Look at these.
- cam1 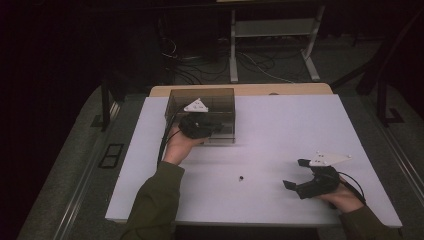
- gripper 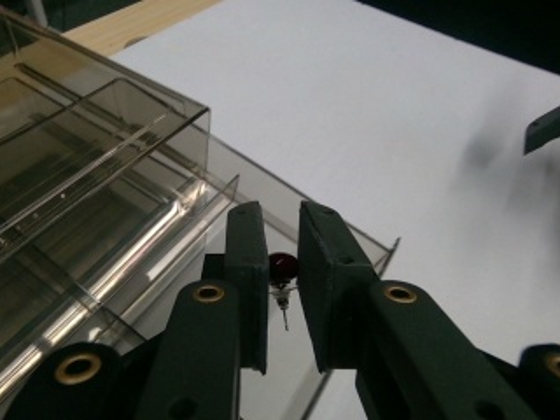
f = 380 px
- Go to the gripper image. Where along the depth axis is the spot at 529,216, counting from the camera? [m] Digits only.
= 0.303
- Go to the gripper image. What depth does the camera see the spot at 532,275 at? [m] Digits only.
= 0.267
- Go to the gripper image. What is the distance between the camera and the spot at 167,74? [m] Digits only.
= 0.344
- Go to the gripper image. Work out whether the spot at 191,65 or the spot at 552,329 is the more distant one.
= spot at 191,65
